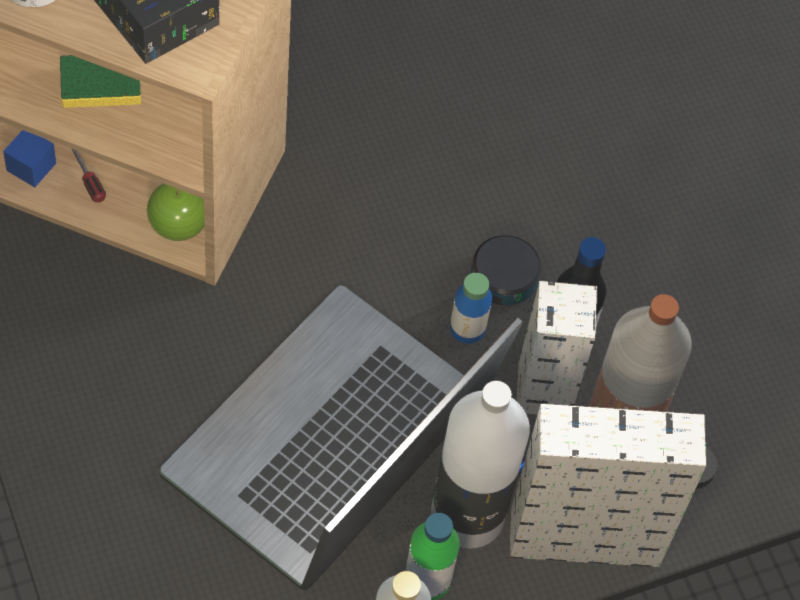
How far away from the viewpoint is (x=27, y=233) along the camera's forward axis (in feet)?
8.60

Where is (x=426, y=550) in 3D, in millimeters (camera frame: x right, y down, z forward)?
(29, 275, 2315)

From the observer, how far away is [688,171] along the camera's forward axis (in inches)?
107.71

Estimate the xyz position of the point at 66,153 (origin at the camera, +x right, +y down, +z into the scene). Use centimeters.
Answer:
(-42.2, -18.5, 266.9)

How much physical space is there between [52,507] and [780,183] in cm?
102.0

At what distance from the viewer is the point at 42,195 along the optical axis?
8.649 feet

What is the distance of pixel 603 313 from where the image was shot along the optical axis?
262.3 cm

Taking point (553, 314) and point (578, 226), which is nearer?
point (553, 314)

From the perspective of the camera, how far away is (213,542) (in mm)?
2437

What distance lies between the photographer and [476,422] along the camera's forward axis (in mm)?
2232

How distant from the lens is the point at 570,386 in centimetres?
247.7

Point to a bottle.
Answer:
(481, 463)

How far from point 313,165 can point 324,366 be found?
0.30m

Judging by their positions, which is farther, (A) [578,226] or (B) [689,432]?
(A) [578,226]

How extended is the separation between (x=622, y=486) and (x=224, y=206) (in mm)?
589

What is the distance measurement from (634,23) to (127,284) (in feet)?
2.57

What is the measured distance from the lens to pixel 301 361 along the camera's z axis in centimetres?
254.7

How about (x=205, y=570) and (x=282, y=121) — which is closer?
(x=205, y=570)
